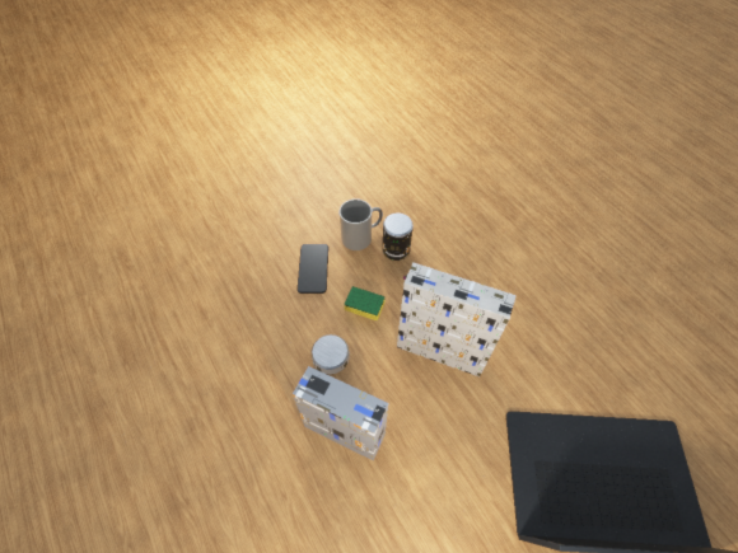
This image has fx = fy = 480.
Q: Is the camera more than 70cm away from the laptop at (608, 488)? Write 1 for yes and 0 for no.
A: 1
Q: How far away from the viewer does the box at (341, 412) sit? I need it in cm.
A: Somewhere near 82.1cm.
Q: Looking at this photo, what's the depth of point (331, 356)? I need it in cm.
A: About 105.8cm from the camera.
